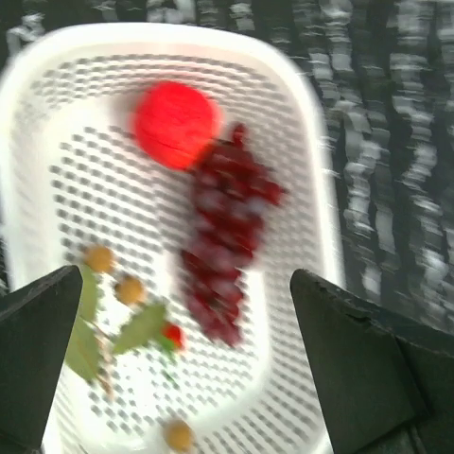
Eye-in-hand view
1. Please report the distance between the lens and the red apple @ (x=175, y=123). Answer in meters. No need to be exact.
0.27
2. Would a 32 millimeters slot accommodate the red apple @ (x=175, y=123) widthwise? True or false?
False
